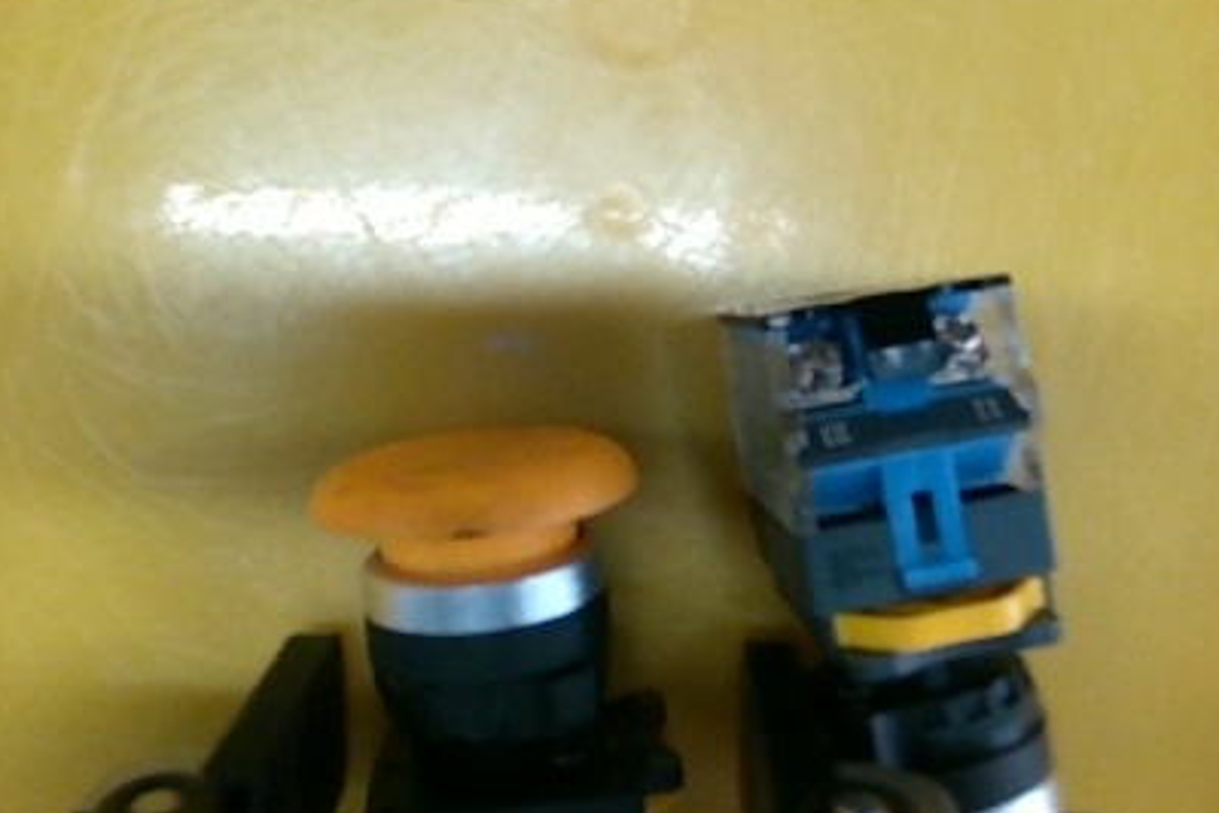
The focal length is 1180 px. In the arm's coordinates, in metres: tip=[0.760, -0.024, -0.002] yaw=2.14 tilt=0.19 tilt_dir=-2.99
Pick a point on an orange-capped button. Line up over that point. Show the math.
Orange-capped button: pixel (473, 592)
Going straight down, the gripper lands at: (548, 704)
Gap right in the picture ≈ -0.009 m
Gap up in the picture ≈ 0.023 m
Picture right, in the arm's axes = (cos(yaw), sin(yaw)) = (cos(2.14), sin(2.14)) = (-0.539, 0.842)
Picture up, in the arm's axes = (-sin(yaw), cos(yaw)) = (-0.842, -0.539)
Move = gap right * picture right + gap up * picture up = -0.009 * (-0.539, 0.842) + 0.023 * (-0.842, -0.539) = (-0.015, -0.020) m
Target = tip + move = (0.760, -0.024) + (-0.015, -0.020) = (0.745, -0.044) m
Distance to move = sqrt((-0.015)^2 + (-0.020)^2) = 0.025 m
Lined up to begin with (within 0.02 m)? 0.025 >= 0.02, so no
